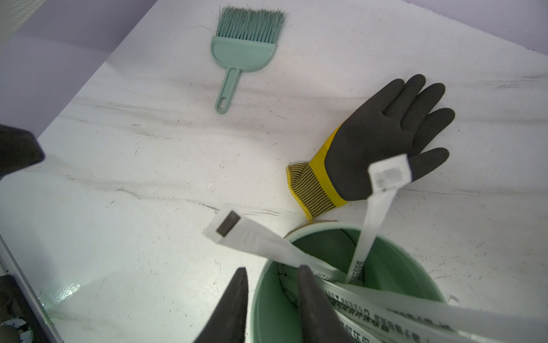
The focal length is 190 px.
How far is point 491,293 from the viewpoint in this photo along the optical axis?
21.6 centimetres

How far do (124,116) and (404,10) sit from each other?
50.8 centimetres

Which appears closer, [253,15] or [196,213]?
[196,213]

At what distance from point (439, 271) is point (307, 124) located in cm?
23.7

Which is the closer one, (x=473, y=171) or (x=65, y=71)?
(x=473, y=171)

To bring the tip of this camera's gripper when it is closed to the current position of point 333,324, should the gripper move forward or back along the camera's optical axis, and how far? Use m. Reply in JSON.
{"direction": "back", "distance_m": 0.034}

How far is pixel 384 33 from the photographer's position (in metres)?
0.309

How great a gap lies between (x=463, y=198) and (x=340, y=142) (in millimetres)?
164

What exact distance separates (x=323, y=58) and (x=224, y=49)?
6.75 inches

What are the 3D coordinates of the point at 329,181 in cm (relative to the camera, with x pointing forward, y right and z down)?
(25.3, 7.8, 1.6)

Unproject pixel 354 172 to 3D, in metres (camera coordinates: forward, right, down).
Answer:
(0.249, 0.108, 0.006)

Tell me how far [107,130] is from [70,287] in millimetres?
239

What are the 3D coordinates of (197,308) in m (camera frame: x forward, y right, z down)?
(0.256, -0.097, 0.174)

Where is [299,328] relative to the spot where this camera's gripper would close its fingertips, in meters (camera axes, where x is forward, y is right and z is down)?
(0.091, 0.028, 0.094)

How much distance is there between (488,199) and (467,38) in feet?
0.734

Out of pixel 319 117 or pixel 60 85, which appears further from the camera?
pixel 60 85

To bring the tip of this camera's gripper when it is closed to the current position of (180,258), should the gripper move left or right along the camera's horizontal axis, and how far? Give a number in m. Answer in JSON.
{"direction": "left", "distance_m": 0.129}

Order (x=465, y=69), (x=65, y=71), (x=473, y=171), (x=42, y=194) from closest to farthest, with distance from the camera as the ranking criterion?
(x=473, y=171), (x=465, y=69), (x=42, y=194), (x=65, y=71)

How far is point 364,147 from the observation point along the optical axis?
10.09 inches

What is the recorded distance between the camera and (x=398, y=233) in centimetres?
24.3

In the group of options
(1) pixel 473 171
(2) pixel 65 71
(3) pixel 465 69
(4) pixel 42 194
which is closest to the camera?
(1) pixel 473 171

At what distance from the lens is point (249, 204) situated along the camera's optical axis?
0.278m

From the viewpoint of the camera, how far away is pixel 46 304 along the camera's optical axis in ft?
0.947

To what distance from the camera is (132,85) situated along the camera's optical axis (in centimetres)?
36.2

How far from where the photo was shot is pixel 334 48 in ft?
1.036

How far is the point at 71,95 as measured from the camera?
1.257 ft

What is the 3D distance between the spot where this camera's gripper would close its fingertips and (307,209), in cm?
16.5
